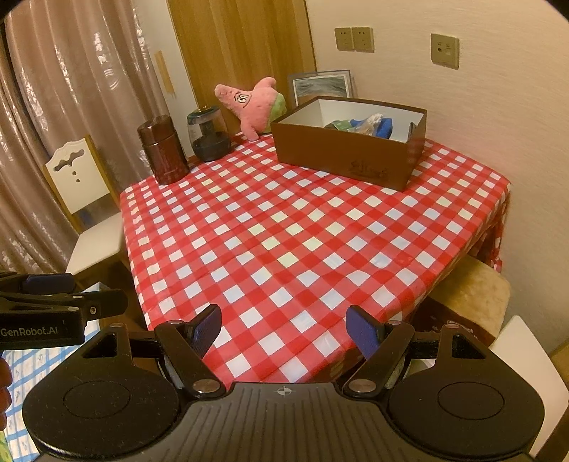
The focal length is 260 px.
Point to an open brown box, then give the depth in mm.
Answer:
(341, 156), 560 mm

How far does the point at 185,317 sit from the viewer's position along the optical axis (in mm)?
398

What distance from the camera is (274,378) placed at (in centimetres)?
31.1

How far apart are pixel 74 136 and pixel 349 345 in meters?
1.705

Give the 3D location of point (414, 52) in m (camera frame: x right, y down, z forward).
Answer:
(0.368, -0.545, 0.533)

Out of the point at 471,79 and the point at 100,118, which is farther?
the point at 100,118

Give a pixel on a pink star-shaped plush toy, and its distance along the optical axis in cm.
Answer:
(254, 105), 75.7 cm

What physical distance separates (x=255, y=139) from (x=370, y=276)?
24.59 inches

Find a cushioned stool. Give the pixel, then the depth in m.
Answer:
(476, 295), 0.525 m

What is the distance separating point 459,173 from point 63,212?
1968 millimetres

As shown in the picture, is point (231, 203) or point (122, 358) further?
point (231, 203)

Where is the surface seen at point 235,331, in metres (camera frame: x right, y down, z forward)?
(-0.071, 0.125, 0.371)

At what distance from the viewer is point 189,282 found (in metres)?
0.453

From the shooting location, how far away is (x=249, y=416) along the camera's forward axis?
0.047 meters

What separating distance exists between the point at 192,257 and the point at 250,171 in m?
0.311

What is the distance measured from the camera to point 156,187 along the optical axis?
2.417 ft

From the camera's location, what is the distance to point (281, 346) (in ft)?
1.125

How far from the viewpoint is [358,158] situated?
537mm

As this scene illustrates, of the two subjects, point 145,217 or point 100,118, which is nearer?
point 145,217

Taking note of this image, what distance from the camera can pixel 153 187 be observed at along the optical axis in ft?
2.427
